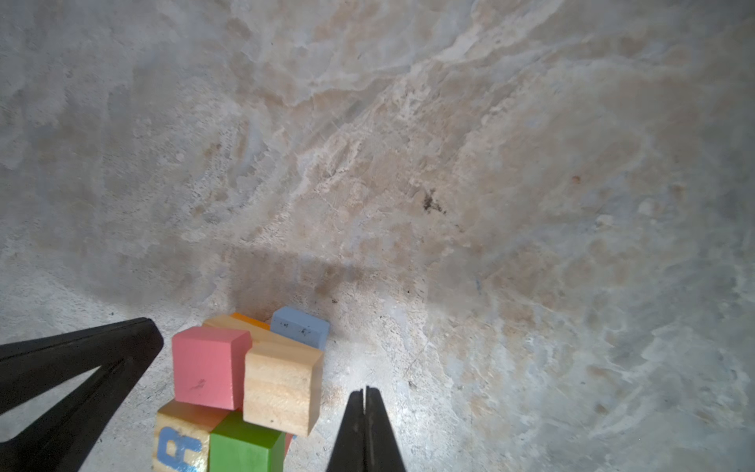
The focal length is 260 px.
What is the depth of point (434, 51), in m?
0.13
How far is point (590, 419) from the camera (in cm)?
12.9
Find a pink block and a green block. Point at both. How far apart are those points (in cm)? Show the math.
Pink block: pixel (208, 349), depth ≈ 11.6 cm
Green block: pixel (247, 448), depth ≈ 11.5 cm
Offset across the image ≈ 4.3 cm
Depth offset = 11.6 - 11.5 = 0.1 cm
Straight-line distance = √(offset across the image² + depth offset²) = √(4.3² + 0.1²) = 4.3 cm
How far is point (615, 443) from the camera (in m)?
0.13
